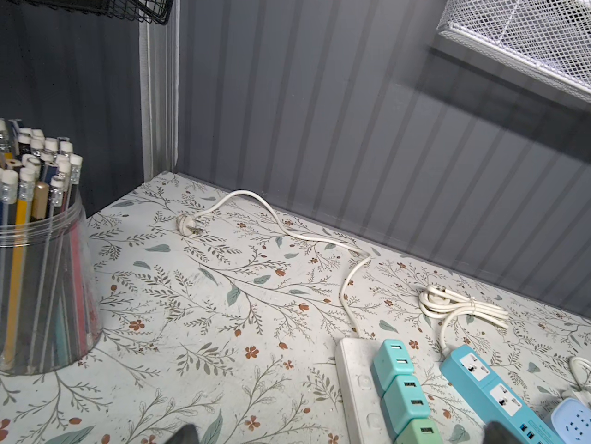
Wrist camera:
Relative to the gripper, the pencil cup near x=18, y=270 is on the left.
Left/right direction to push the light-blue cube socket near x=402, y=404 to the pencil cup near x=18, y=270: left.
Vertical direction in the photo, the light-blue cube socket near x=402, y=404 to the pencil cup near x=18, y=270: up.
